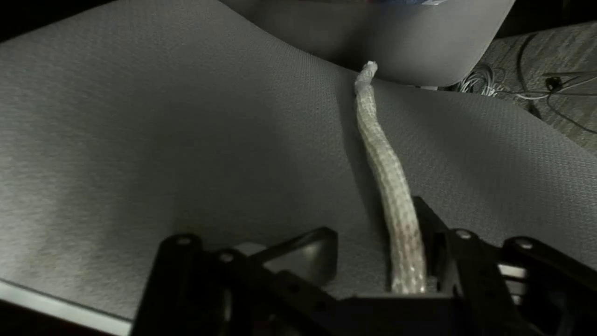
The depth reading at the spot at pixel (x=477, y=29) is 58.7 cm.
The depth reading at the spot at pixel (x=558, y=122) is 122.5 cm.
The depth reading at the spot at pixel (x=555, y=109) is 120.8 cm.
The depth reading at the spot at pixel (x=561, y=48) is 111.0 cm.
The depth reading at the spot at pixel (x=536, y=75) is 114.0 cm.
